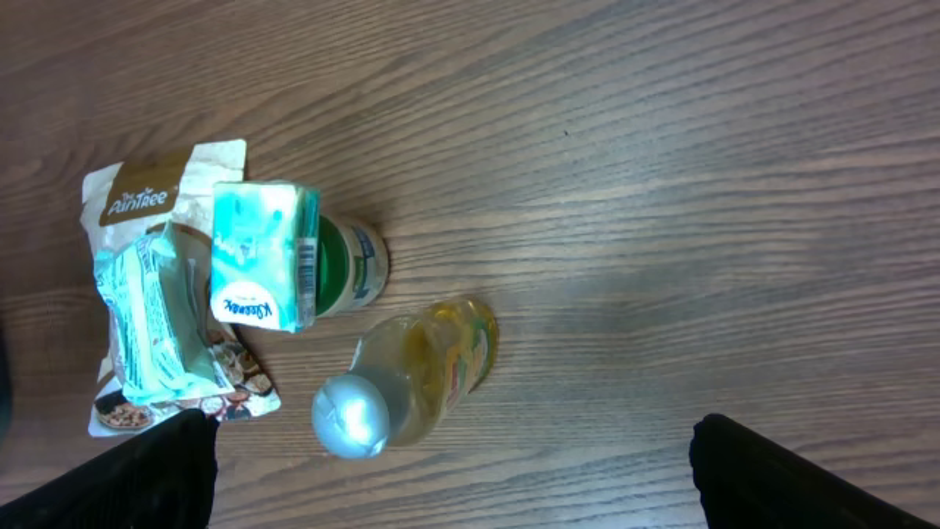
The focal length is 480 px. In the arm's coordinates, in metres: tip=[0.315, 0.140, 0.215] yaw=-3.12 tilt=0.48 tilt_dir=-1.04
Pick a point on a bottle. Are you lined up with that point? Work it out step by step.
Bottle: at (426, 353)
Where the gripper would land: (550, 310)
Gap right in the image: about -0.044 m
Gap up in the image: about -0.007 m
Image right, in the arm's axes = (cos(yaw), sin(yaw)) = (cos(-3.12), sin(-3.12)) = (-1.000, -0.022)
Image up, in the arm's axes = (-sin(yaw), cos(yaw)) = (0.022, -1.000)
Move = gap right * image right + gap up * image up = -0.044 * (-1.000, -0.022) + (-0.007) * (0.022, -1.000) = (0.044, 0.008) m
New position = tip + move = (0.315, 0.140) + (0.044, 0.008) = (0.359, 0.148) m
Length of the move = sqrt(0.044^2 + 0.008^2) = 0.045 m
Lined up (within 0.02 m)? 0.045 >= 0.02, so no
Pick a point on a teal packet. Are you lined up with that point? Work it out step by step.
Teal packet: at (266, 225)
Where the gripper would land: (550, 310)
Gap right in the image: about -0.133 m
Gap up in the image: about 0.050 m
Image right, in the arm's axes = (cos(yaw), sin(yaw)) = (cos(-3.12), sin(-3.12)) = (-1.000, -0.022)
Image up, in the arm's axes = (-sin(yaw), cos(yaw)) = (0.022, -1.000)
Move = gap right * image right + gap up * image up = -0.133 * (-1.000, -0.022) + 0.050 * (0.022, -1.000) = (0.134, -0.047) m
New position = tip + move = (0.315, 0.140) + (0.134, -0.047) = (0.449, 0.093) m
Length of the move = sqrt(0.134^2 + (-0.047)^2) = 0.142 m
Lined up (within 0.02 m)? 0.142 >= 0.02, so no
